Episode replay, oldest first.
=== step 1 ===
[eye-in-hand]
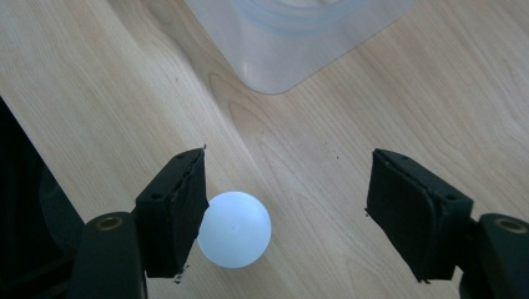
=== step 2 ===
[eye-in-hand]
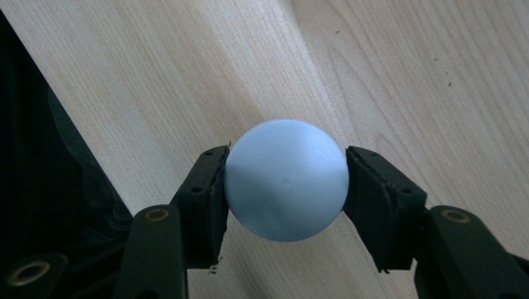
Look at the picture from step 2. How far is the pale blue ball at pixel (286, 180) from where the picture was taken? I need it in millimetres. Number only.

83

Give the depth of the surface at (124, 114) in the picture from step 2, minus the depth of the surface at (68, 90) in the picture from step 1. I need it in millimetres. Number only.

-62

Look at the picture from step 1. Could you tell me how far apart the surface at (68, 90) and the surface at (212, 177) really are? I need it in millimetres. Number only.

126

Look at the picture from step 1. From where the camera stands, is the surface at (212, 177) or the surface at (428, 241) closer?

surface at (428, 241)

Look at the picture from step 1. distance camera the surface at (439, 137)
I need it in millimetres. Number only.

223

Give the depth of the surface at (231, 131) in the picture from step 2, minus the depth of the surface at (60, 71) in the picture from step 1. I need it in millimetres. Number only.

-64

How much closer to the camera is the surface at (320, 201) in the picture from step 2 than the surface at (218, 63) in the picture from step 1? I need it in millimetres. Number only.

132

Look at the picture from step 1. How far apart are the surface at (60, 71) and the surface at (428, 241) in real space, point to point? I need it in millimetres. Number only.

251

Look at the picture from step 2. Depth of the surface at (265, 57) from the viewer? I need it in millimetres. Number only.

135

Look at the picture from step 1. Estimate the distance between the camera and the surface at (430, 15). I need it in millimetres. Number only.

244

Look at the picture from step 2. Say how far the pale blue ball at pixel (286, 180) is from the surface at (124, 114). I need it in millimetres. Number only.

100

